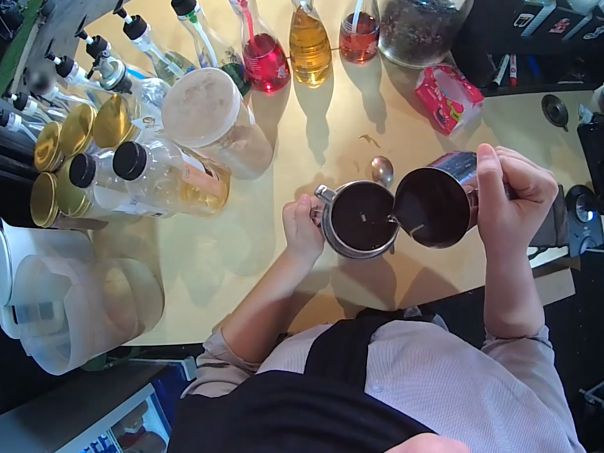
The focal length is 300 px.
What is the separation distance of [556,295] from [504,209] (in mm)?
1352

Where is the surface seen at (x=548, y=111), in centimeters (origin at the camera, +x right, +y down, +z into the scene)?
(50.0, -23.6, 43.5)

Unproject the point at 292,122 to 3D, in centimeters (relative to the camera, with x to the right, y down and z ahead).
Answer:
(-1.9, -17.6, 49.9)

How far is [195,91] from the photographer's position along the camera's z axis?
0.294m

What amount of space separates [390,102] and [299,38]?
19.8 cm

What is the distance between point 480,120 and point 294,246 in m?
0.402

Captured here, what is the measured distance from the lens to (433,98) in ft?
1.459

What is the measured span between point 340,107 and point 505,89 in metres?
0.318

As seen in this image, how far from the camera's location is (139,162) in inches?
11.15

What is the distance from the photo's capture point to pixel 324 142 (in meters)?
0.489

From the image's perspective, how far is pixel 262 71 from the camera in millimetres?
452

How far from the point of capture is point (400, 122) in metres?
0.475

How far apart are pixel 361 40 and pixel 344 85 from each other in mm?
88

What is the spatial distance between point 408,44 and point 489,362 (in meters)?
0.479

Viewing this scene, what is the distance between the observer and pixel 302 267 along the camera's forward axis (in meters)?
0.410

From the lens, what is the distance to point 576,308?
49.74 inches

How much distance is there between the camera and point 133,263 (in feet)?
1.626

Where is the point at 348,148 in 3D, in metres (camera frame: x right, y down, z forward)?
(0.075, -0.128, 0.484)
